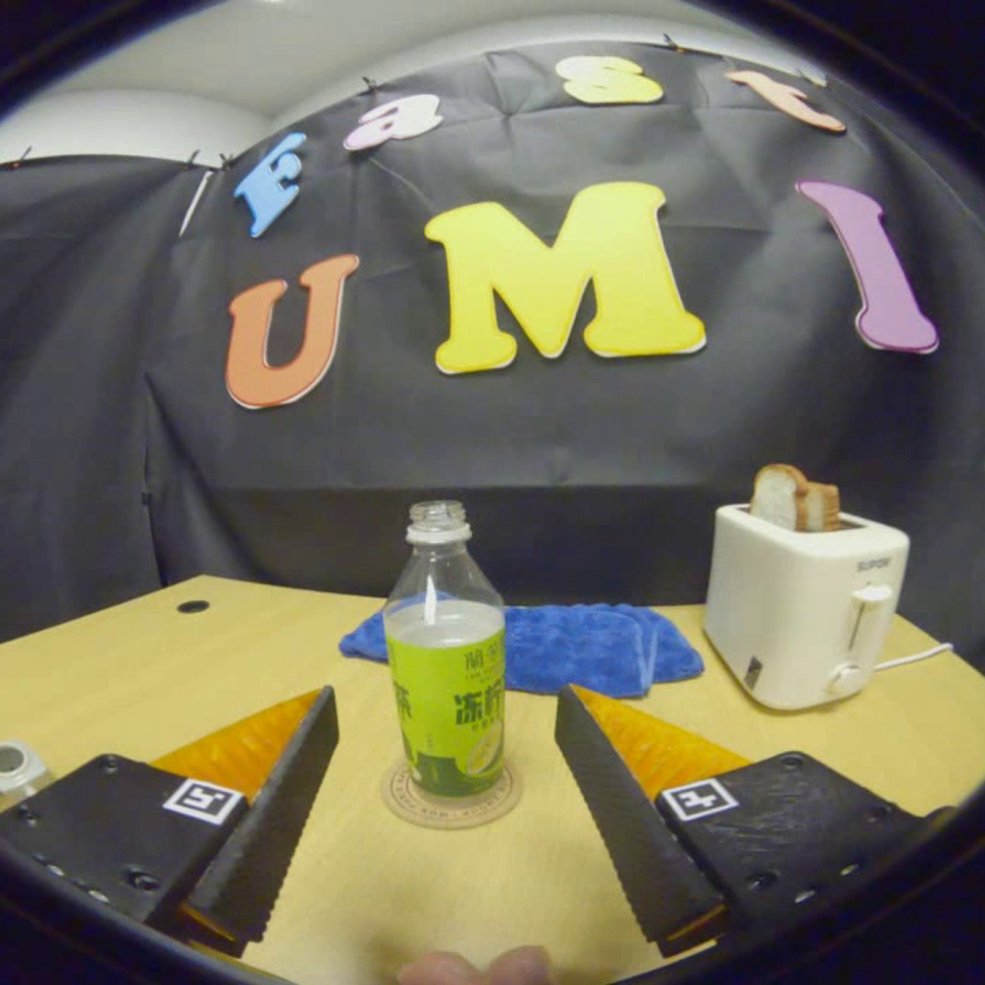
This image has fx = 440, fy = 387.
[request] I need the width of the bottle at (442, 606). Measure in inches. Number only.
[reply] 2.2
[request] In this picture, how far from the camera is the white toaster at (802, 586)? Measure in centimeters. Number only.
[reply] 23.5
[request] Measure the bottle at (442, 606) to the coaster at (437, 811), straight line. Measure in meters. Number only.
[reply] 0.169
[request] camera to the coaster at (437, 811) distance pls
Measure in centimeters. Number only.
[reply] 21.5
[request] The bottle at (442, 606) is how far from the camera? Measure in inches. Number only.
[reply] 7.9
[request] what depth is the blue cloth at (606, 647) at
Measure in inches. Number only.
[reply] 15.7
